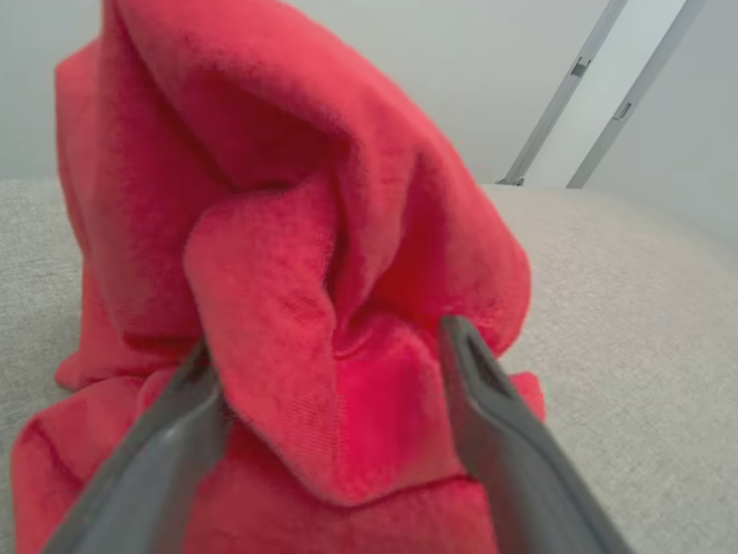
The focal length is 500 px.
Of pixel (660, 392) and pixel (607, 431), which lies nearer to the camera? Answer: Pixel (607, 431).
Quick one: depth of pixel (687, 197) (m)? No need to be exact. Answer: Around 0.85 m.
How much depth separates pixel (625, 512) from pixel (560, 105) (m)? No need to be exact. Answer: Around 0.89 m.
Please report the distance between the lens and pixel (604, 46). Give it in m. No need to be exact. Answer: Around 1.01 m.
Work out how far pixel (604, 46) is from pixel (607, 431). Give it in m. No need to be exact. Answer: Around 1.01 m.
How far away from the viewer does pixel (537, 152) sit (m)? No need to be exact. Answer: Around 1.15 m.
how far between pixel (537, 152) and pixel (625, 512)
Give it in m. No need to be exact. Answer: Around 1.06 m.
